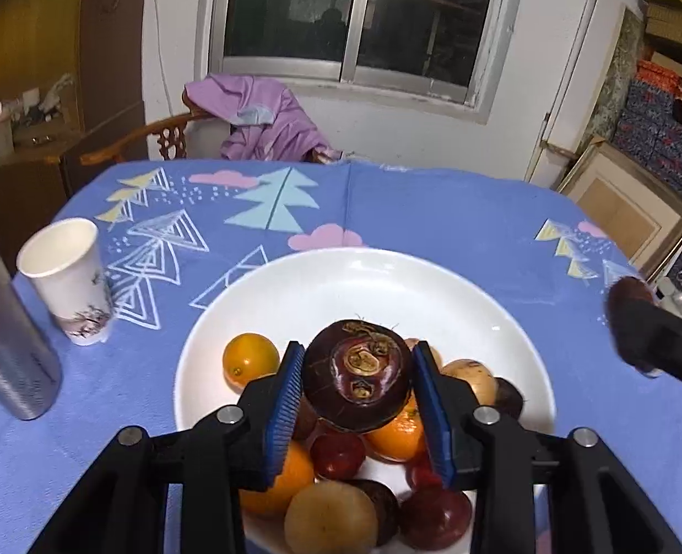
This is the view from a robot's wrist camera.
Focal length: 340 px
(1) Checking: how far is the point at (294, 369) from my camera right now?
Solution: About 105 millimeters.
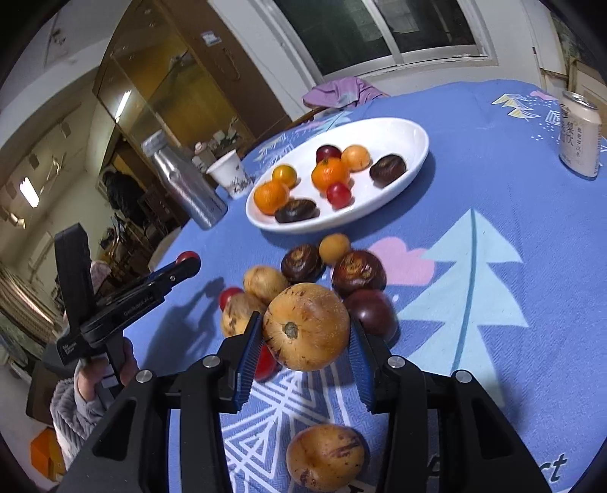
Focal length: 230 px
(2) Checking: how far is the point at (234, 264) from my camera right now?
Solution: About 298 millimeters.
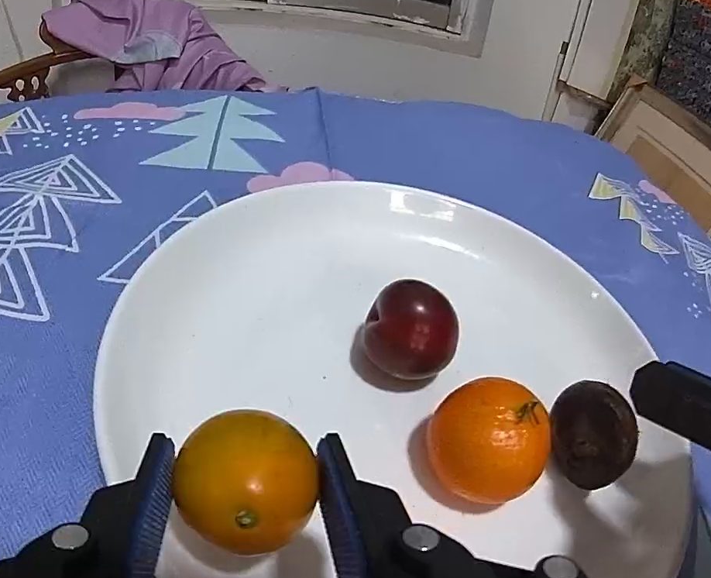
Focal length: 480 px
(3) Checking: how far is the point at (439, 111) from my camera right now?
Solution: About 503 millimeters.
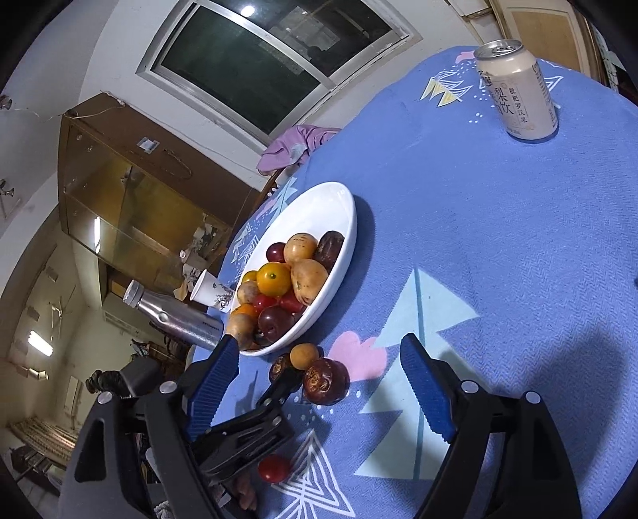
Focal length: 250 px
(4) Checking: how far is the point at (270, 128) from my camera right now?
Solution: About 1358 millimeters.
